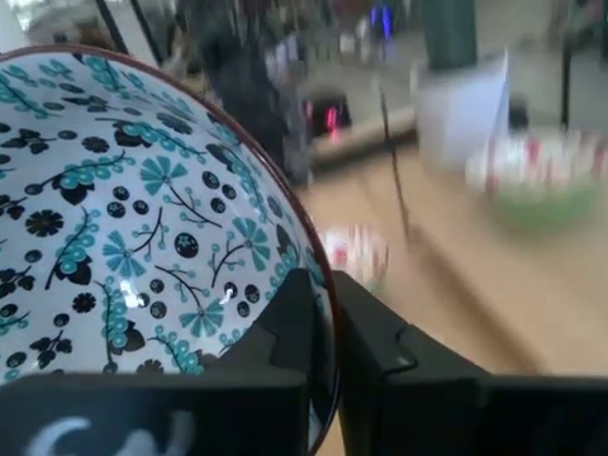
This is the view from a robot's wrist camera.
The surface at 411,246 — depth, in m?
0.538 m

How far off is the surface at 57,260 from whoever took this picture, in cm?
14.6 cm

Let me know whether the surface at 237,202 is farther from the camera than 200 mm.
no

